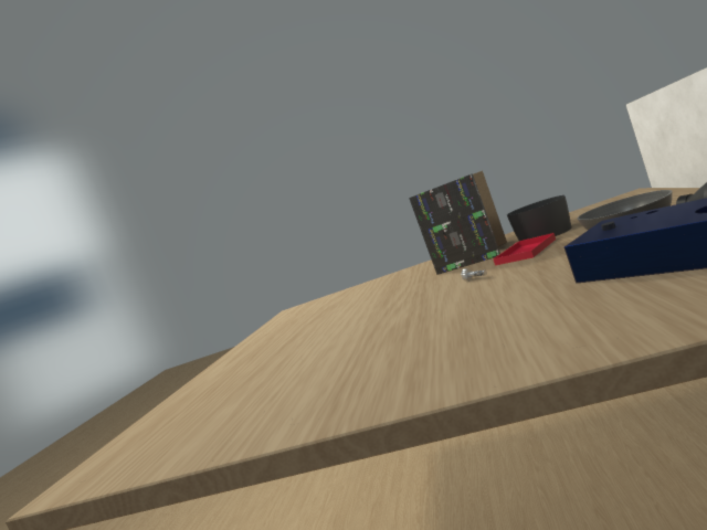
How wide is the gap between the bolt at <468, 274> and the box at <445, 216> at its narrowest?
0.15 meters

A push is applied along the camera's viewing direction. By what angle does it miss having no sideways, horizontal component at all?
85 deg

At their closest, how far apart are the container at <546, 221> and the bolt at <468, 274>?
0.22 meters

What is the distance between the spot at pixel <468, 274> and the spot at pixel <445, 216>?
0.20 meters

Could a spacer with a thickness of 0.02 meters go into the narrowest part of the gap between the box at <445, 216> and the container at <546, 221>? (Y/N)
Y

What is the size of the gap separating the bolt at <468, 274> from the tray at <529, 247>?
0.07 meters

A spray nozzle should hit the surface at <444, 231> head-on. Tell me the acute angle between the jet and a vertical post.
90 deg

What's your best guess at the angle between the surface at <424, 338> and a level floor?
0 deg

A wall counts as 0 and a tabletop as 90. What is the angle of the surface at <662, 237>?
0 deg

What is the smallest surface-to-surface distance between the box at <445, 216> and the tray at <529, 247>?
0.03 meters

